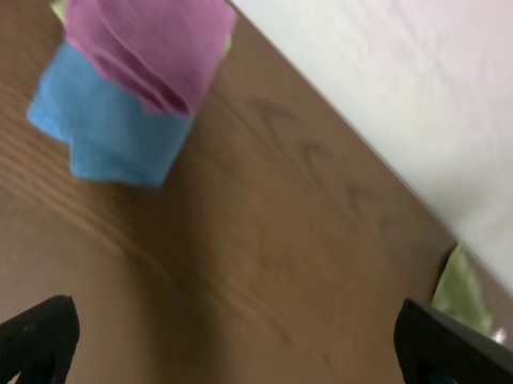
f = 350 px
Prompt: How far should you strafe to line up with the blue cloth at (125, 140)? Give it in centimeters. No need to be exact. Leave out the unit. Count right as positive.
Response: -10

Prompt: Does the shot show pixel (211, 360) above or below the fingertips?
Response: below

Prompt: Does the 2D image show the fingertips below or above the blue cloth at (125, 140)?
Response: below

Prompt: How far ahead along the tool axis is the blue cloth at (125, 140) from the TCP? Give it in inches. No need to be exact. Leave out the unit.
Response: 9

